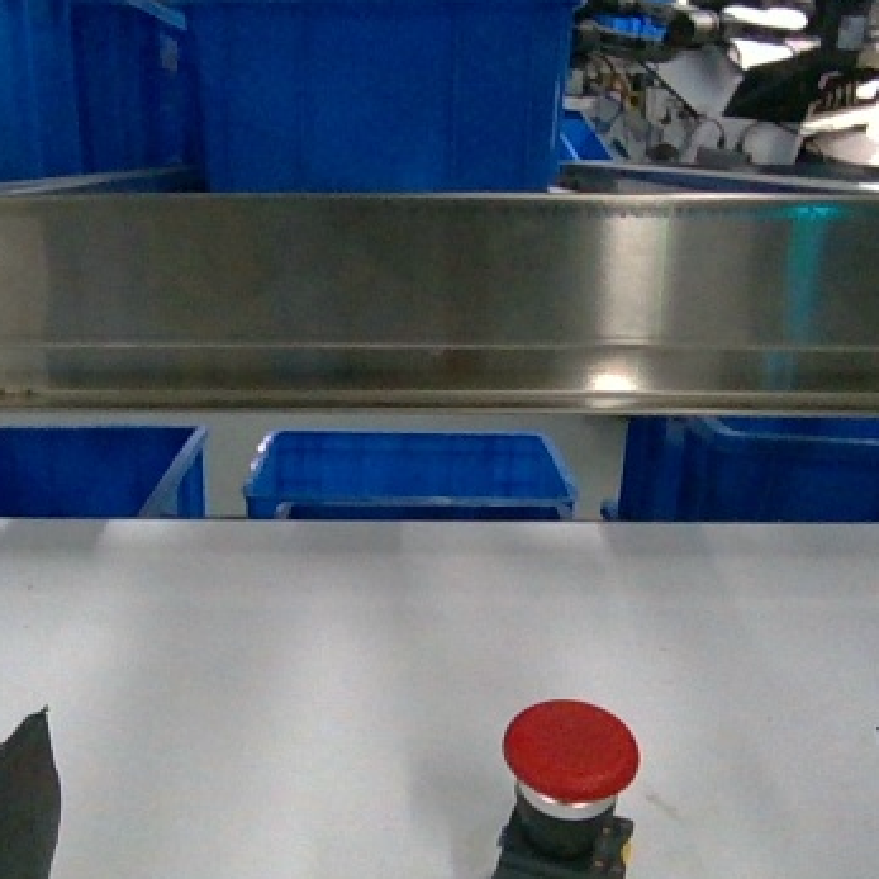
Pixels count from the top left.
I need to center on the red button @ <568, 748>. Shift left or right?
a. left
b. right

b

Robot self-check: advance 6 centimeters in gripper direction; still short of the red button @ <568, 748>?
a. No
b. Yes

b

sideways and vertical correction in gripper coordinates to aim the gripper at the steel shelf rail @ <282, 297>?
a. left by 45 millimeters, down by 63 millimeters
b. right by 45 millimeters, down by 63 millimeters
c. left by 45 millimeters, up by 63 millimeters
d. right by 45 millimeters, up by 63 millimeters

a

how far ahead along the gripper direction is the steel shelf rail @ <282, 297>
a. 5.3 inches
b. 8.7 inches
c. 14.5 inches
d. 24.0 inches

c

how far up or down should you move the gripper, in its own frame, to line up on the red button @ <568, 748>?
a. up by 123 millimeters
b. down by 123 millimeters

b

